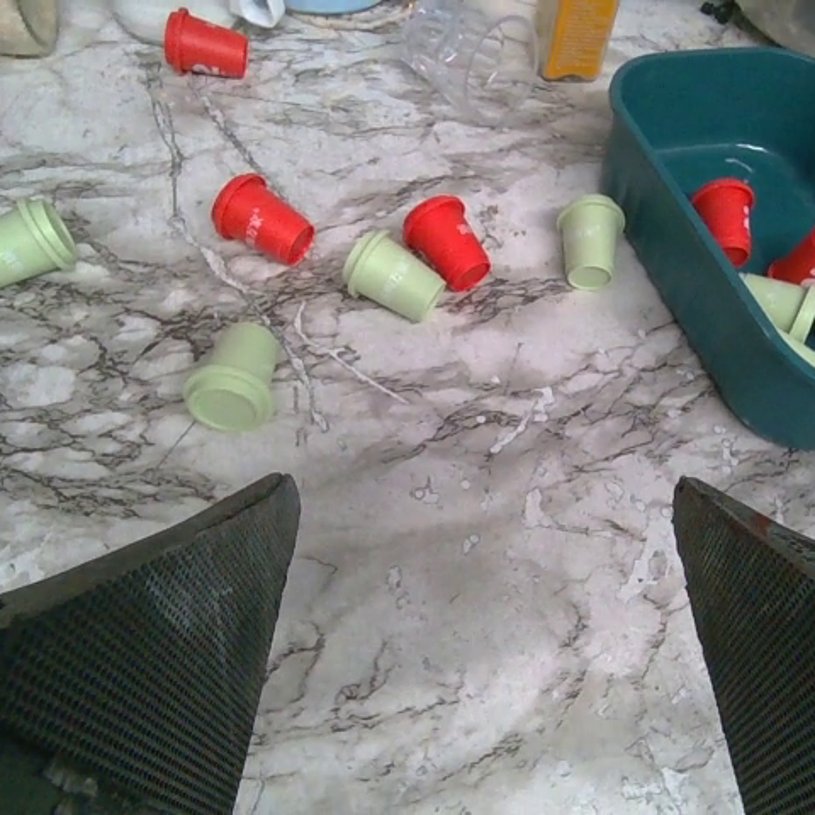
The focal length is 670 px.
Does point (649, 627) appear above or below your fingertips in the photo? Point (649, 627) appears below the fingertips in the photo.
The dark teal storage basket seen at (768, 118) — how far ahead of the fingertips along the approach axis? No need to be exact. Only counting the approach direction, the dark teal storage basket seen at (768, 118) is forward of the fingertip plane by 13 inches.
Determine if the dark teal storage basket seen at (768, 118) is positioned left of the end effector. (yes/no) No.
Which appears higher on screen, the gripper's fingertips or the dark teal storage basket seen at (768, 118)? In the image, the dark teal storage basket seen at (768, 118) appears higher than the gripper's fingertips.
